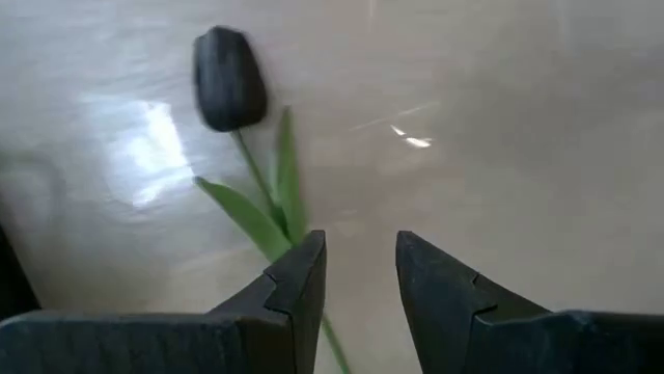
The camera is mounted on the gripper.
(1) Compared to 1 centimetre, is the dark tulip at pixel (x=231, y=95) wider?
Options: No | Yes
Solution: Yes
(2) Between the leaf at pixel (x=254, y=222) and the green stem at pixel (x=333, y=344), what's the distance?
Options: 8.9 centimetres | 4.6 centimetres | 2.4 centimetres
Solution: 8.9 centimetres
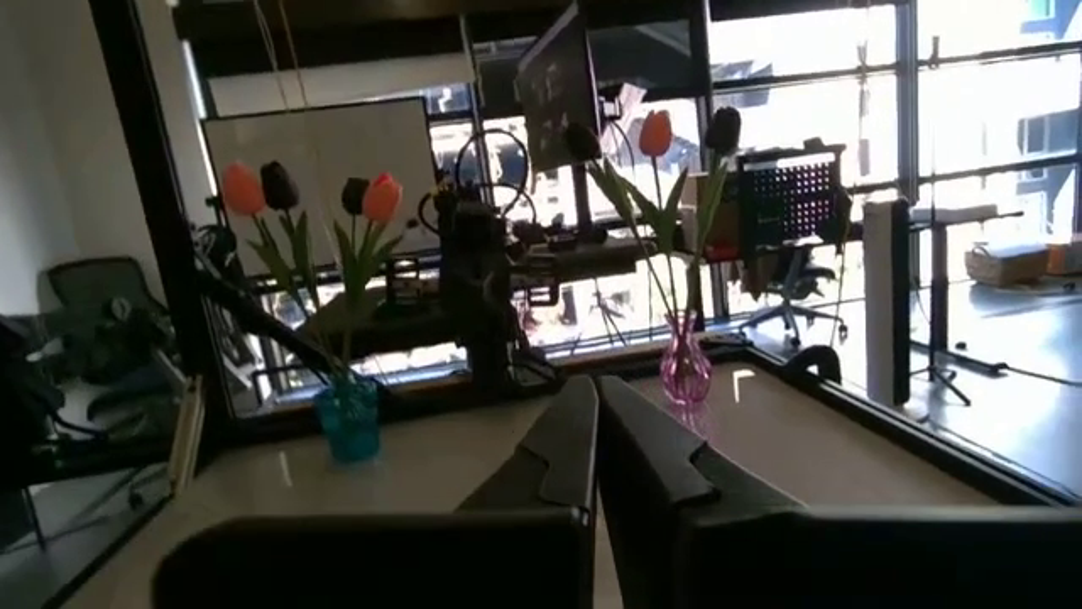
(3) Compared to 3 centimetres, is the blue vase at pixel (x=347, y=403) wider?
Options: No | Yes
Solution: Yes
(4) Between the nearly black tulip at pixel (x=722, y=132) and the dark tulip at pixel (x=279, y=186), what's the distance?
Options: 79.4 centimetres | 25.4 centimetres | 14.4 centimetres | 44.9 centimetres
Solution: 44.9 centimetres
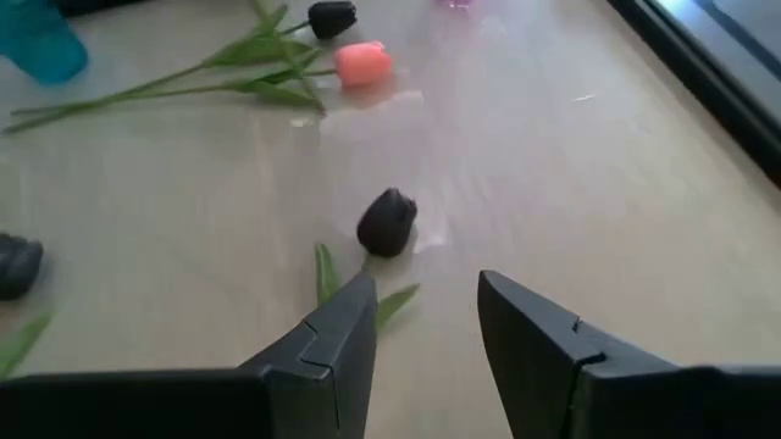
(5) Compared to 1 centimetre, is the pink tulip at pixel (x=364, y=62) wider?
Options: No | Yes
Solution: Yes
(6) Between the pink tulip at pixel (x=364, y=62) and the leaf at pixel (x=392, y=304), what's the distance?
Options: 10.9 centimetres | 20.6 centimetres | 39.2 centimetres | 5.7 centimetres
Solution: 20.6 centimetres
